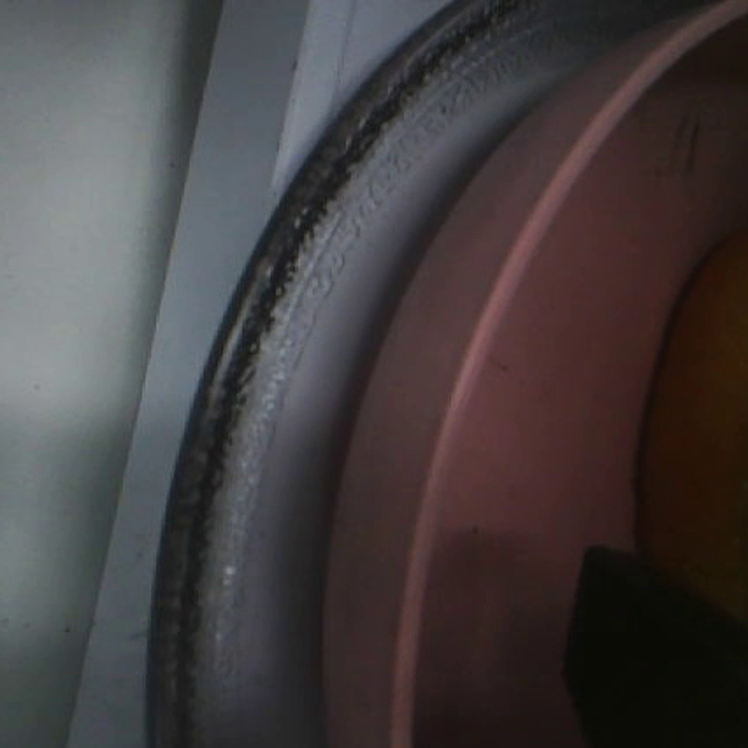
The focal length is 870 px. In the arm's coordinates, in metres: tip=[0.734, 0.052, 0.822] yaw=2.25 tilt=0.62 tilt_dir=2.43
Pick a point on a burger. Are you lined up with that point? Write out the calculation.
Burger: at (741, 439)
Where the gripper would land if lowered vertically: (77, 475)
Error right in the picture ≈ 0.100 m
Error up in the picture ≈ 0.011 m
Picture right, in the arm's axes = (cos(yaw), sin(yaw)) = (cos(2.25), sin(2.25)) = (-0.628, 0.778)
Picture up, in the arm's axes = (-sin(yaw), cos(yaw)) = (-0.778, -0.628)
Move = error right × picture right + error up × picture up = 0.100 × (-0.628, 0.778) + 0.011 × (-0.778, -0.628) = (-0.071, 0.071) m
Goal = tip + move = (0.734, 0.052) + (-0.071, 0.071) = (0.663, 0.123) m
Length of the move = √((-0.071)² + 0.071²) = 0.100 m
Lined up (within 0.02 m)? 0.100 ≥ 0.02, so no
